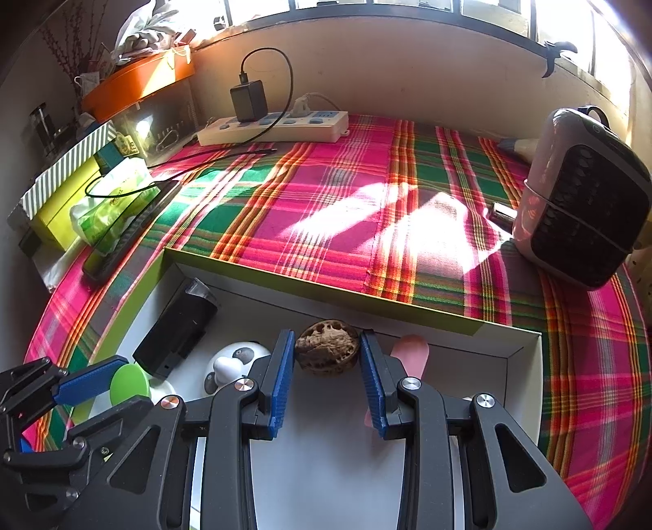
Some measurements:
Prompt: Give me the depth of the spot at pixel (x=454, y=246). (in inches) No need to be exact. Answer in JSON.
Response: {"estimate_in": 7}

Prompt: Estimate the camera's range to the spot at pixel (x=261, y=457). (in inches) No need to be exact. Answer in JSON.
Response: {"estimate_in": 4}

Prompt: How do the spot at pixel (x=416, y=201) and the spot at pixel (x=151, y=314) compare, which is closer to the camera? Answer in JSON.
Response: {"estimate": "spot at pixel (x=151, y=314)"}

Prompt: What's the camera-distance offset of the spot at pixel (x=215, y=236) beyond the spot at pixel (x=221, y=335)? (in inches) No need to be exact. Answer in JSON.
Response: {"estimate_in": 2}

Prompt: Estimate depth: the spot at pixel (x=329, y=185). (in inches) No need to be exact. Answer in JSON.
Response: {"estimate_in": 9}

